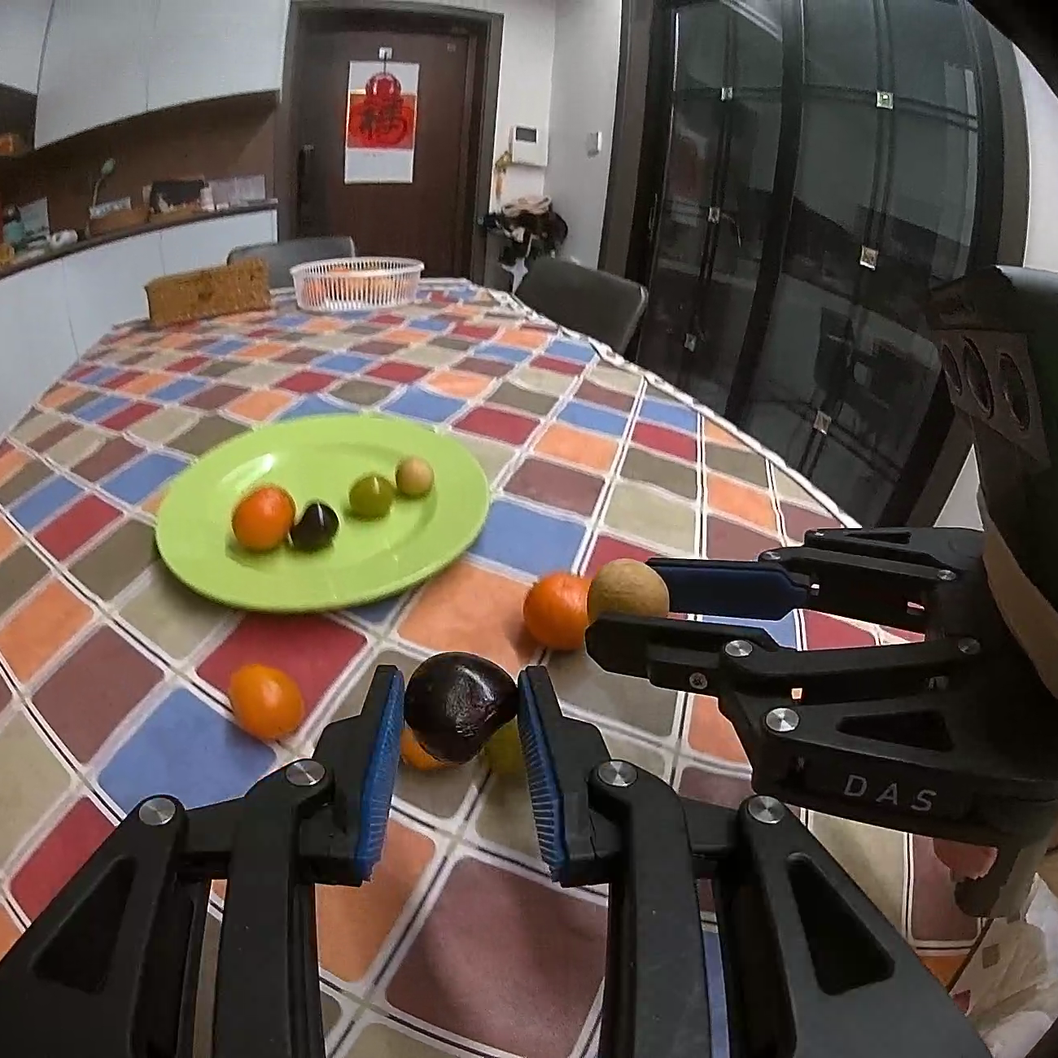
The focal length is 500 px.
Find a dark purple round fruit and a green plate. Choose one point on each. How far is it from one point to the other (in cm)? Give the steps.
Dark purple round fruit: at (458, 699), depth ≈ 11.5 cm
Green plate: at (313, 456), depth ≈ 37.2 cm
Difference in the image plane ≈ 15.7 cm
Depth difference = 37.2 − 11.5 = 25.7 cm
Straight-line distance = √(difference in the image plane² + depth difference²) = √(15.7² + 25.7²) = 30.1 cm
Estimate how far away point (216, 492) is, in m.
0.321
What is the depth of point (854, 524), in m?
0.367
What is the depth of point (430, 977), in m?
0.125
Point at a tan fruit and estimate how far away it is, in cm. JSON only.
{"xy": [626, 585], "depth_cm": 15.2}
